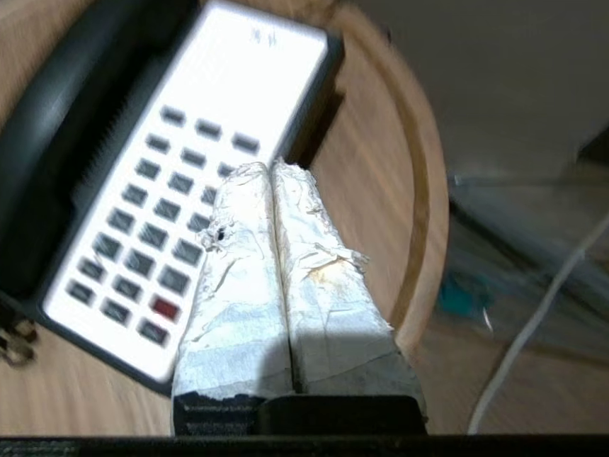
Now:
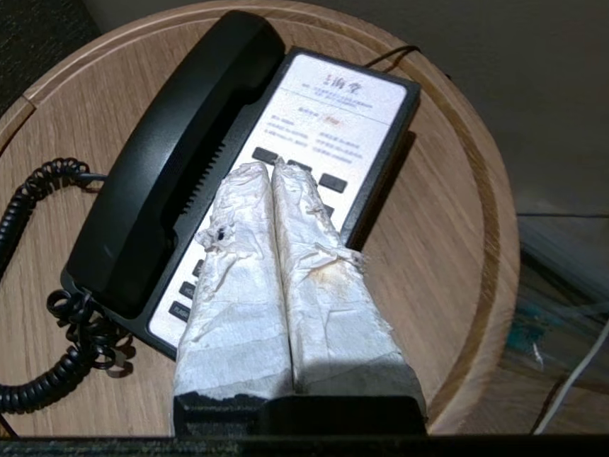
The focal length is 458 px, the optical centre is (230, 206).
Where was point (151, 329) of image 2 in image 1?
[48, 312]
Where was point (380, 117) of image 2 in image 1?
[299, 69]
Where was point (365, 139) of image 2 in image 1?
[283, 95]
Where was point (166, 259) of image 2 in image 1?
[62, 235]
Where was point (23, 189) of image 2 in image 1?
out of view
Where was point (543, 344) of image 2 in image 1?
[493, 312]
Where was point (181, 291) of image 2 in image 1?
[81, 270]
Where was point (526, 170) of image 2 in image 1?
[474, 137]
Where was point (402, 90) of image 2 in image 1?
[323, 39]
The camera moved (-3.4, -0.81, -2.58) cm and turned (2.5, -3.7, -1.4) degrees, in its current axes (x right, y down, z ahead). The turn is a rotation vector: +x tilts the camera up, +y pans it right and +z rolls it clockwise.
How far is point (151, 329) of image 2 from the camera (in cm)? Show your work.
Match in image 1: (48, 312)
Lens distortion: small
Corrected for the turn = (48, 312) rotated by (-2.5, 3.7, 1.4) degrees = (77, 326)
Shift in x = 77 - 151 = -74 px
Pixels from centre = 77 - 230 = -153 px
Depth = (focal length * move right - pixels from centre * move ahead) / shift = (458 * (-3.4) - (-153) * (-2.58)) / (-74) = (-1557.2 - 394.74) / (-74) = -1951.94 / (-74) = 26.4 cm
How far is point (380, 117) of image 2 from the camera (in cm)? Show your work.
Match in image 1: (299, 69)
Lens distortion: small
Corrected for the turn = (299, 69) rotated by (-2.5, 3.7, 1.4) degrees = (332, 91)
Shift in x = 332 - 380 = -48 px
Pixels from centre = 332 - 230 = 102 px
Depth = (focal length * move right - pixels from centre * move ahead) / shift = (458 * (-3.4) - 102 * (-2.58)) / (-48) = (-1557.2 - (-263.16)) / (-48) = -1294.04 / (-48) = 27.0 cm
